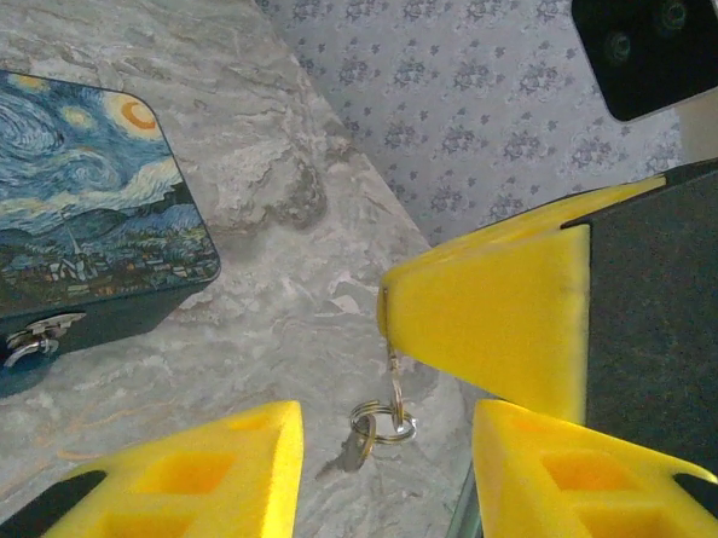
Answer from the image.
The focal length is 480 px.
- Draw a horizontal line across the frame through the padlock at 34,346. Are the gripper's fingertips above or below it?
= below
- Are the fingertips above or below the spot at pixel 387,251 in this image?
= below
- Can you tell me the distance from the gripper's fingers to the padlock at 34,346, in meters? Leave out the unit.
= 0.195
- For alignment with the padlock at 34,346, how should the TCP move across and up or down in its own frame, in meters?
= 0.157 left, 0.058 down
